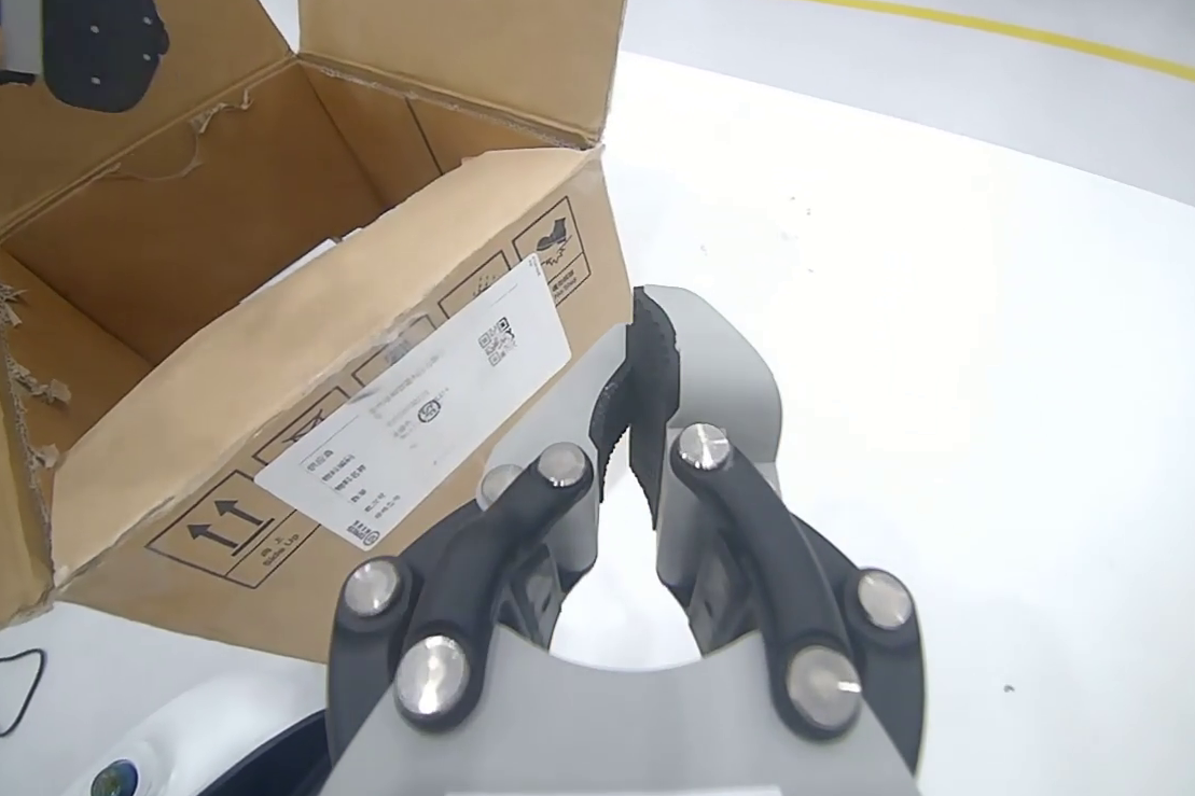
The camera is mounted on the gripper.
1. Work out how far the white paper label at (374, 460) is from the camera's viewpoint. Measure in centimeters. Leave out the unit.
20.2
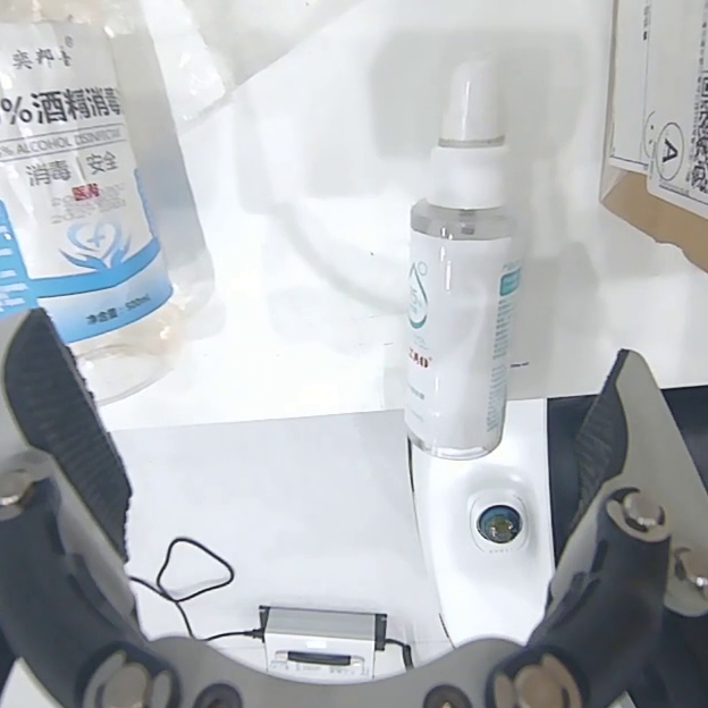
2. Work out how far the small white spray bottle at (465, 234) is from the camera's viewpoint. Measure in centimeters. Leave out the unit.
17.3
